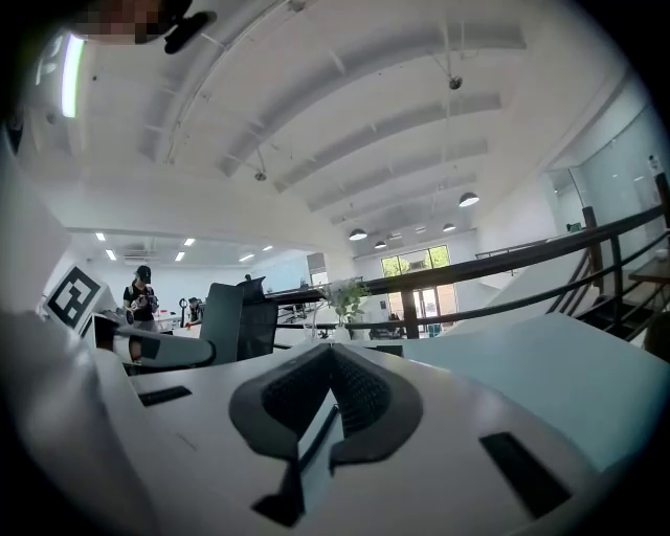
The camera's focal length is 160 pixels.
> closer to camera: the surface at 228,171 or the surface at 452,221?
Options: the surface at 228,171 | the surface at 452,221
the surface at 228,171
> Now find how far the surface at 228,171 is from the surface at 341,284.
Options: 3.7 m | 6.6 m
3.7 m
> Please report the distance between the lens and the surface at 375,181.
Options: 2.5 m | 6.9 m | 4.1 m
4.1 m
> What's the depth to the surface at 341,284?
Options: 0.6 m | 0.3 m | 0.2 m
0.6 m
